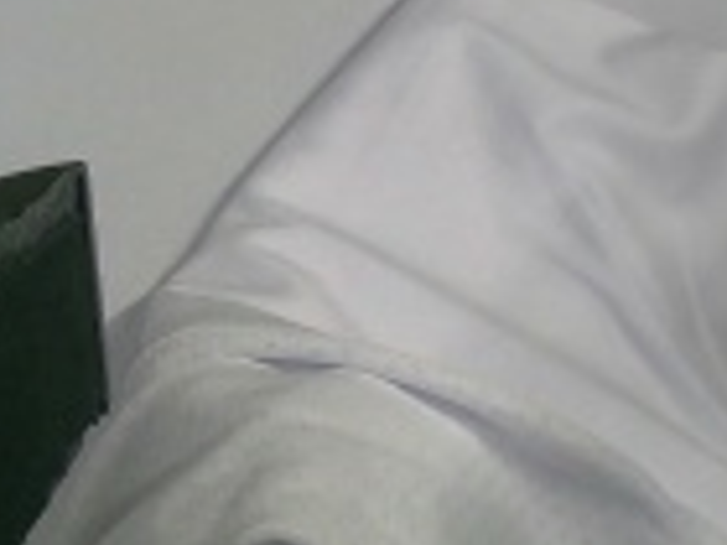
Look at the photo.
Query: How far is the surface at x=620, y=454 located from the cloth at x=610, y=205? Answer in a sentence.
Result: distance from the surface at x=620, y=454 to the cloth at x=610, y=205 is roughly 6.5cm
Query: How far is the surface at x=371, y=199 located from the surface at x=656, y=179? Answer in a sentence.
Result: distance from the surface at x=371, y=199 to the surface at x=656, y=179 is roughly 7.7cm
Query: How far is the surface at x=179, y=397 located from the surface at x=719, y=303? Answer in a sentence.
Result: distance from the surface at x=179, y=397 to the surface at x=719, y=303 is roughly 12.7cm
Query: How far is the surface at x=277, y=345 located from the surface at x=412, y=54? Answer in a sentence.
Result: distance from the surface at x=277, y=345 to the surface at x=412, y=54 is roughly 9.2cm
